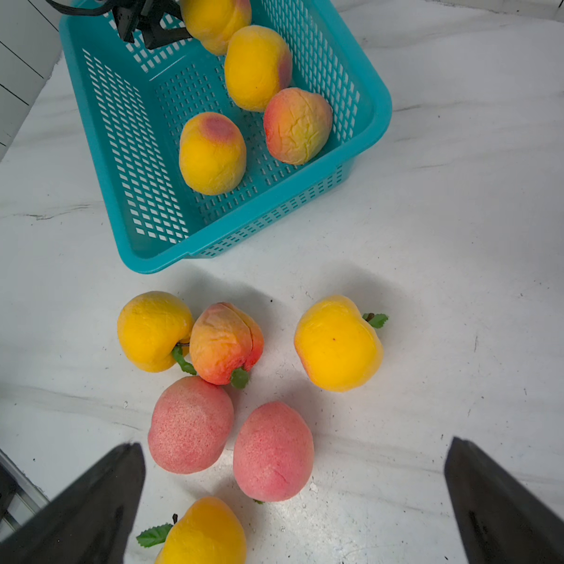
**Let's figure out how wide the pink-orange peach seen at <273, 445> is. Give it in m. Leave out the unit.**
0.068

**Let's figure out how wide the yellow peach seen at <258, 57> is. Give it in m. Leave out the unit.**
0.074

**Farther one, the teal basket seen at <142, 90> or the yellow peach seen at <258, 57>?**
teal basket

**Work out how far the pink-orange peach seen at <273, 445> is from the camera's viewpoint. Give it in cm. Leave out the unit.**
25.8

